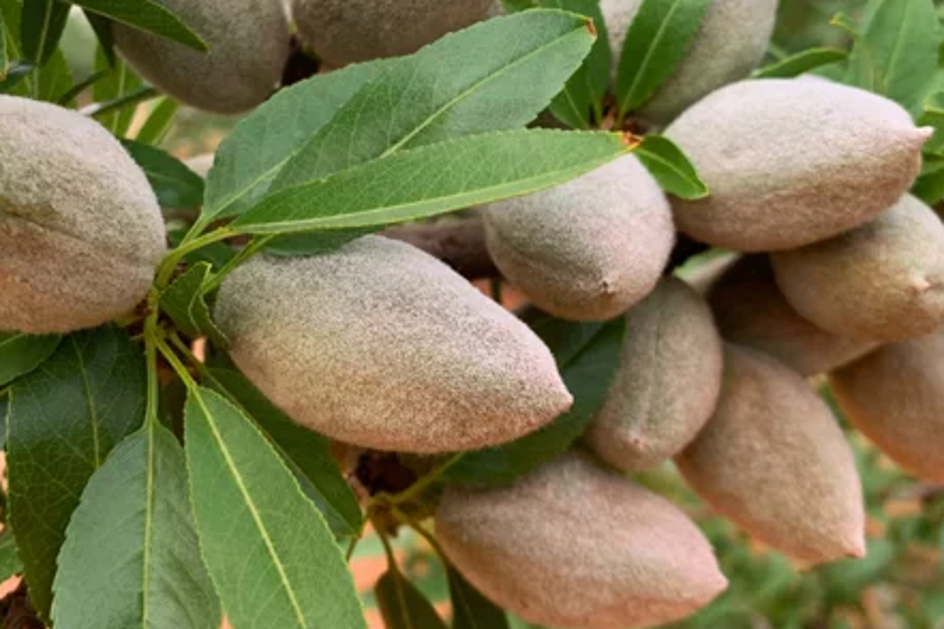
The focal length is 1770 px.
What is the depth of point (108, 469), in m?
0.202
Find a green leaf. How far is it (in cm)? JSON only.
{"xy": [290, 602], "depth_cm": 18.9}
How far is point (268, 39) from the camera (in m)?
0.255
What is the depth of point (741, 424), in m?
0.263
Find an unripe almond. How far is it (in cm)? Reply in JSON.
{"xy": [386, 351], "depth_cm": 19.8}
